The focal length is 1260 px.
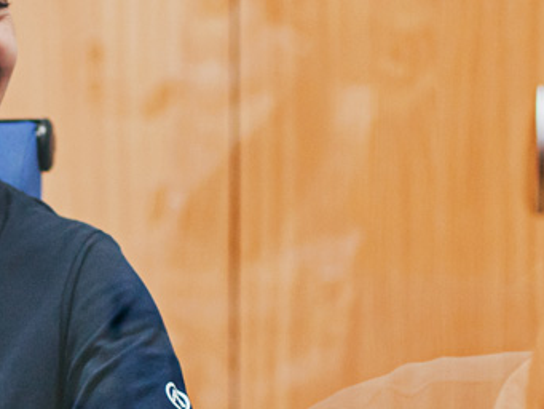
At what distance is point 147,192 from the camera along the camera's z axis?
174cm

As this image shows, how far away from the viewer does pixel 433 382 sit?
1786 mm

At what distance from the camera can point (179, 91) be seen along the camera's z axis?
173cm

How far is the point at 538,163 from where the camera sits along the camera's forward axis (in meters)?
1.76

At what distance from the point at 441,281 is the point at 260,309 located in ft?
0.83

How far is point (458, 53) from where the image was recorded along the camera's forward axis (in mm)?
1747

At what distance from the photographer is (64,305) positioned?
1567 millimetres

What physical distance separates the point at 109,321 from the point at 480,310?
0.53m

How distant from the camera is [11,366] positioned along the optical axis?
1.53m

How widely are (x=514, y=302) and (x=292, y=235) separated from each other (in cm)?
32

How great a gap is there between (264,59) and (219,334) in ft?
1.27

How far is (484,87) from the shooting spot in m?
1.75

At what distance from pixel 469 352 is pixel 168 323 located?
421 mm

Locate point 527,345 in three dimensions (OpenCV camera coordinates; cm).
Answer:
(35, 20, 176)

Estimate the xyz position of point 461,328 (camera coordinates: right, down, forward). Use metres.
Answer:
(0.26, 0.17, 1.77)

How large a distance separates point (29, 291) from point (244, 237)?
345mm

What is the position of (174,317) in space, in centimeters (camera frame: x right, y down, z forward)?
(-14, 16, 175)

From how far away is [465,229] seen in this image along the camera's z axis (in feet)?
5.82
